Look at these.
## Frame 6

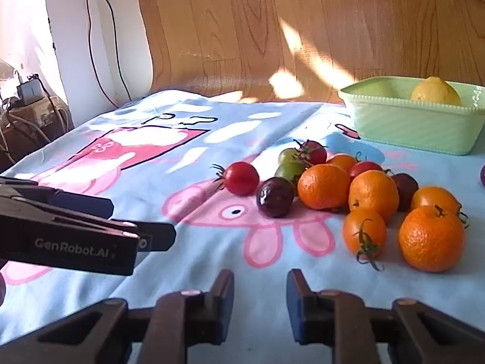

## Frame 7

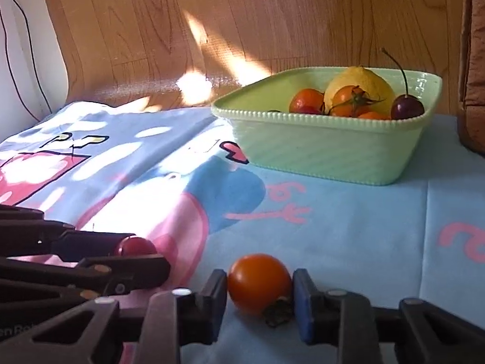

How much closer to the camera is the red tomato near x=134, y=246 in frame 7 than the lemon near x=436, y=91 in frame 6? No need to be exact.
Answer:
0.18 m
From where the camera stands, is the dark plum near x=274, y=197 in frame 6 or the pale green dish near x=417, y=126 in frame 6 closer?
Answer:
the dark plum
